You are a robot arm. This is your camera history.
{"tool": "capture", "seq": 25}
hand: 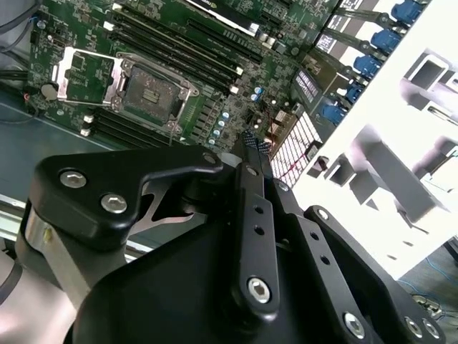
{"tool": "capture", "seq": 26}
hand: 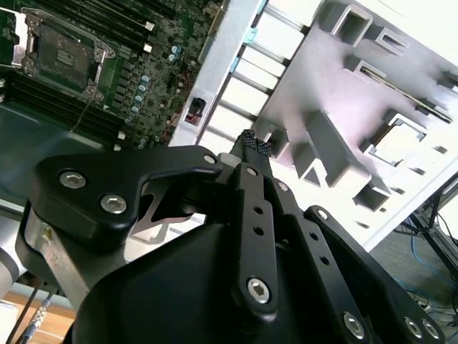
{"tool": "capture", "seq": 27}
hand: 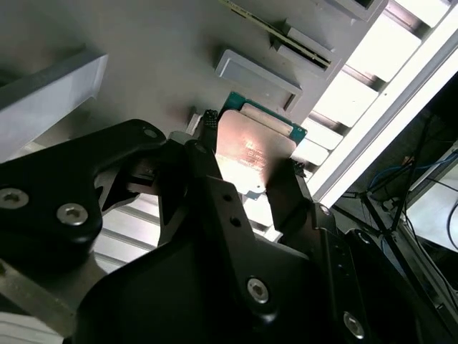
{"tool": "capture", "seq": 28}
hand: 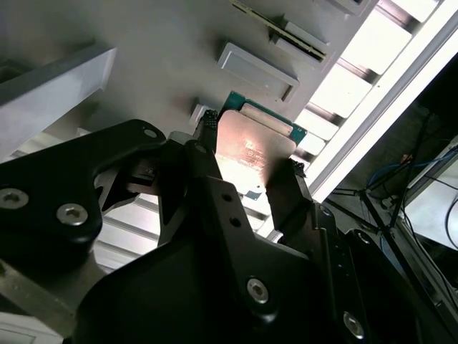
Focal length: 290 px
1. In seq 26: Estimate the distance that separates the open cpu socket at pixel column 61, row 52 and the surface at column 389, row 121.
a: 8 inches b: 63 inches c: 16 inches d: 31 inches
c
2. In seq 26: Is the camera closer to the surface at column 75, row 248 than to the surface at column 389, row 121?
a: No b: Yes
b
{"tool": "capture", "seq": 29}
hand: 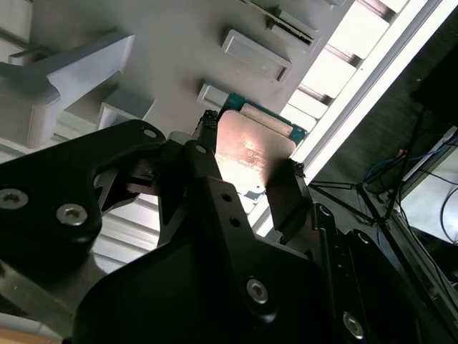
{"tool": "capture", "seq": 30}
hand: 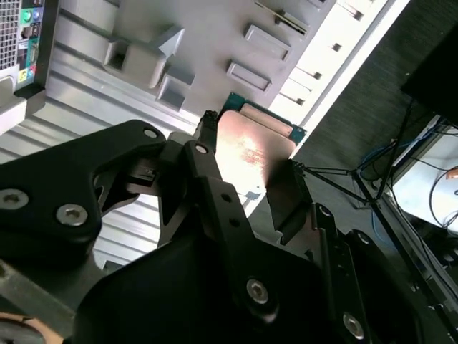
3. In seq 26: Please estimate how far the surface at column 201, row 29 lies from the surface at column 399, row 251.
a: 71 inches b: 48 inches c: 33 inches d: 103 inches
a
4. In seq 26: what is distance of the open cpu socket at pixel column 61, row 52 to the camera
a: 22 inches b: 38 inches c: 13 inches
c
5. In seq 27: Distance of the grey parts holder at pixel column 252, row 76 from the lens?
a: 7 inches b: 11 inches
a
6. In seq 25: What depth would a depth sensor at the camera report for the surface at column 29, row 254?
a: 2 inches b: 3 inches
b
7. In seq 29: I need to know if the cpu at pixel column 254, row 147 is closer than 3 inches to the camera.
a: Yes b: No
b
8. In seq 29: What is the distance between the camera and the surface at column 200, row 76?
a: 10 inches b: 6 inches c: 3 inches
a
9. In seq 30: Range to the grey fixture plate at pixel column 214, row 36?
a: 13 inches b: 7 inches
a
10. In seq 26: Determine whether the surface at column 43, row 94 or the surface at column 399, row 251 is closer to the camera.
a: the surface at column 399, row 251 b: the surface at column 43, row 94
b
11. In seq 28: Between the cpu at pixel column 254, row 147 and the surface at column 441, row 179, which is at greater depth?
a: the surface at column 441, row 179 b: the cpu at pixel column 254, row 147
a
